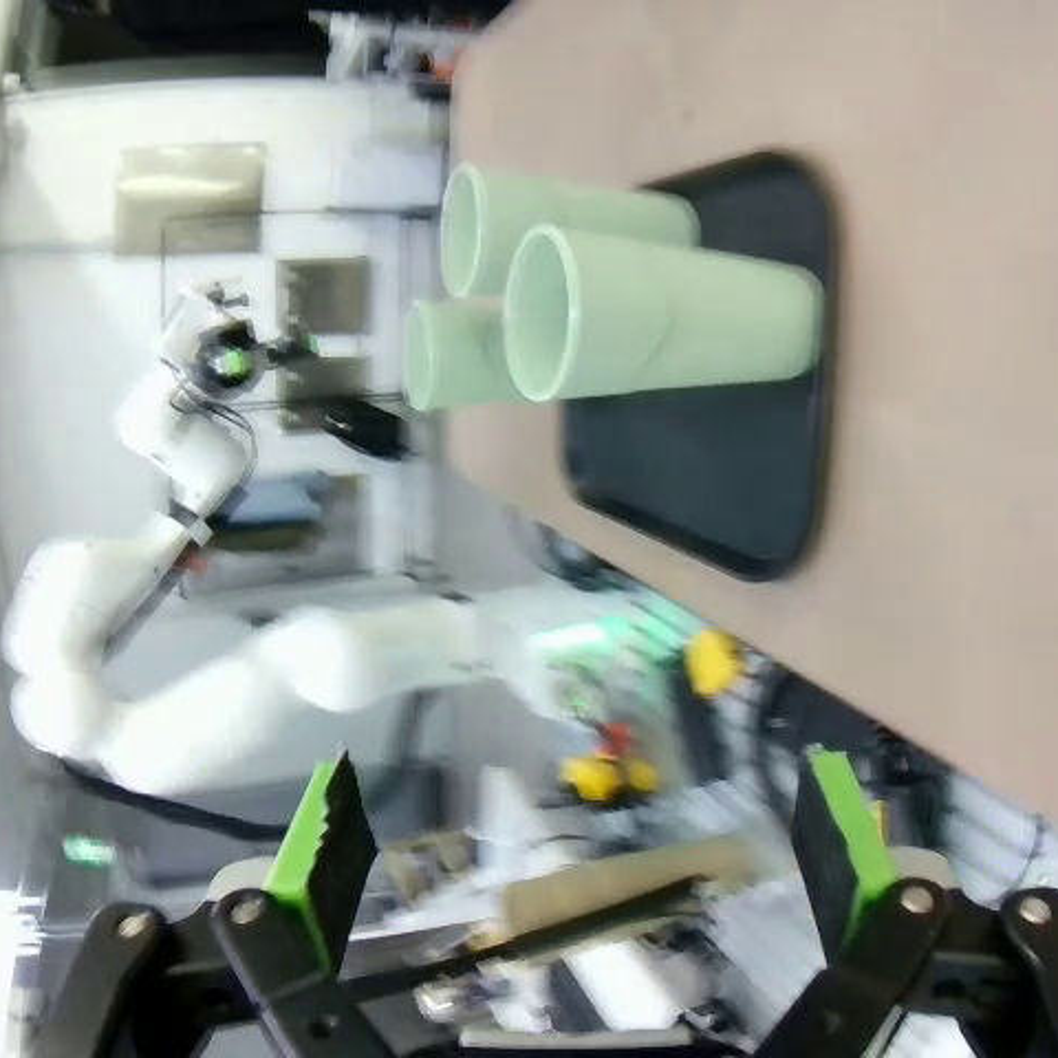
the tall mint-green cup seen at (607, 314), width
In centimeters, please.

Close to 7.2 centimeters.

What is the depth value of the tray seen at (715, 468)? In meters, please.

About 0.523 meters from the camera.

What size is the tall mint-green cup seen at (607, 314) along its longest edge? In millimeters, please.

Somewhere around 173 millimeters.

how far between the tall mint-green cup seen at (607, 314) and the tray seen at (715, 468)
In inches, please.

approx 7.8 inches

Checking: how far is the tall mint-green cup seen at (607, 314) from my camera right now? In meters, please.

The tall mint-green cup seen at (607, 314) sits about 0.349 meters away.

